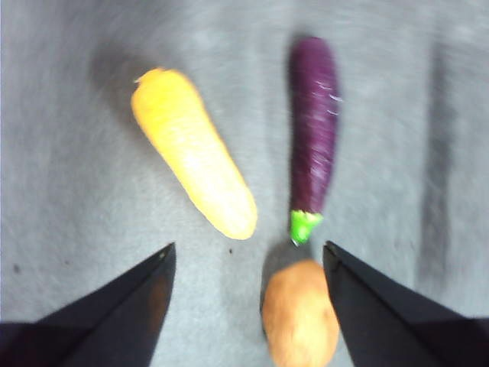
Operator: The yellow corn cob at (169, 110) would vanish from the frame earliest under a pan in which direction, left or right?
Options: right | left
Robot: right
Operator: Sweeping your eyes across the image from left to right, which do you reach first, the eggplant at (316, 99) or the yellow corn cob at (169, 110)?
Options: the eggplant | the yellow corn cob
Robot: the yellow corn cob
